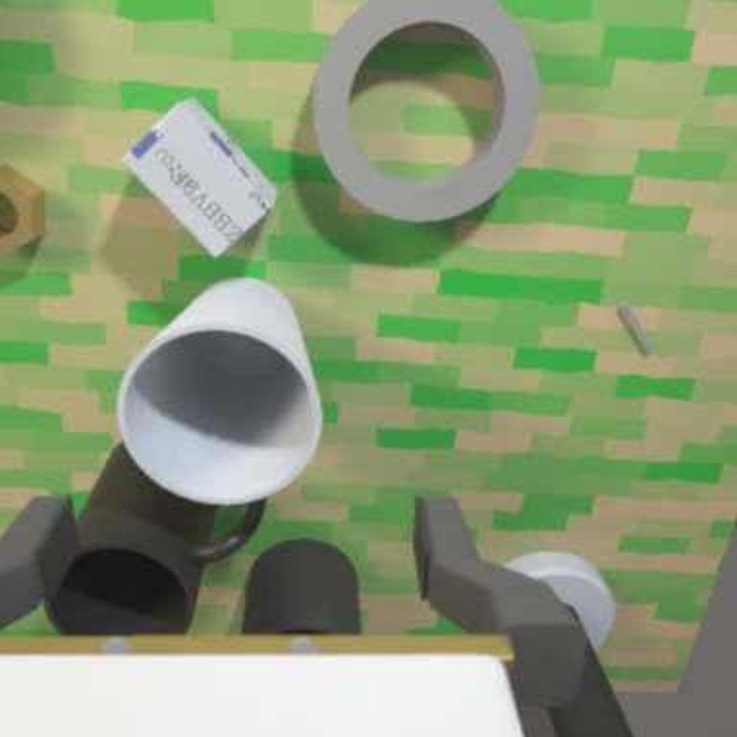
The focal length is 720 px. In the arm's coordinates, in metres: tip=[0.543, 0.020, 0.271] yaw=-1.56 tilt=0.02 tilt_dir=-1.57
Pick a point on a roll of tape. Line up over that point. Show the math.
Roll of tape: at (500, 134)
Where the gripper would land: (284, 267)
Gap right in the image ≈ 0.109 m
Gap up in the image ≈ 0.074 m
Image right, in the arm's axes = (cos(yaw), sin(yaw)) = (cos(-1.56), sin(-1.56)) = (0.011, -1.000)
Image up, in the arm's axes = (-sin(yaw), cos(yaw)) = (1.000, 0.011)
Move = gap right · image right + gap up · image up = 0.109 · (0.011, -1.000) + 0.074 · (1.000, 0.011) = (0.075, -0.108) m
Goal = tip + move = (0.543, 0.020) + (0.075, -0.108) = (0.618, -0.088) m
Length of the move = √(0.075² + (-0.108)²) = 0.131 m
Lined up to begin with (within 0.02 m)? 0.131 ≥ 0.02, so no
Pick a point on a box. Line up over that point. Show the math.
Box: at (201, 176)
Where the gripper would land: (284, 267)
Gap right in the image ≈ -0.035 m
Gap up in the image ≈ 0.056 m
Image right, in the arm's axes = (cos(yaw), sin(yaw)) = (cos(-1.56), sin(-1.56)) = (0.011, -1.000)
Image up, in the arm's axes = (-sin(yaw), cos(yaw)) = (1.000, 0.011)
Move = gap right · image right + gap up · image up = -0.035 · (0.011, -1.000) + 0.056 · (1.000, 0.011) = (0.056, 0.036) m
Goal = tip + move = (0.543, 0.020) + (0.056, 0.036) = (0.599, 0.056) m
Length of the move = √(0.056² + 0.036²) = 0.067 m
Lined up to begin with (within 0.02 m)? 0.067 ≥ 0.02, so no
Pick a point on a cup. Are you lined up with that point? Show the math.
Cup: at (224, 398)
Where the gripper would land: (284, 267)
Gap right in the image ≈ -0.034 m
Gap up in the image ≈ -0.067 m
Image right, in the arm's axes = (cos(yaw), sin(yaw)) = (cos(-1.56), sin(-1.56)) = (0.011, -1.000)
Image up, in the arm's axes = (-sin(yaw), cos(yaw)) = (1.000, 0.011)
Move = gap right · image right + gap up · image up = -0.034 · (0.011, -1.000) + (-0.067) · (1.000, 0.011) = (-0.067, 0.033) m
Goal = tip + move = (0.543, 0.020) + (-0.067, 0.033) = (0.476, 0.053) m
Length of the move = √((-0.067)² + 0.033²) = 0.075 m
Lined up (within 0.02 m)? 0.075 ≥ 0.02, so no
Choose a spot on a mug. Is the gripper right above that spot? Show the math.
Mug: at (301, 593)
Where the gripper would land: (284, 267)
Gap right in the image ≈ 0.008 m
Gap up in the image ≈ -0.184 m
Image right, in the arm's axes = (cos(yaw), sin(yaw)) = (cos(-1.56), sin(-1.56)) = (0.011, -1.000)
Image up, in the arm's axes = (-sin(yaw), cos(yaw)) = (1.000, 0.011)
Move = gap right · image right + gap up · image up = 0.008 · (0.011, -1.000) + (-0.184) · (1.000, 0.011) = (-0.184, -0.010) m
Goal = tip + move = (0.543, 0.020) + (-0.184, -0.010) = (0.359, 0.010) m
Length of the move = √((-0.184)² + (-0.010)²) = 0.184 m
Lined up (within 0.02 m)? 0.184 ≥ 0.02, so no
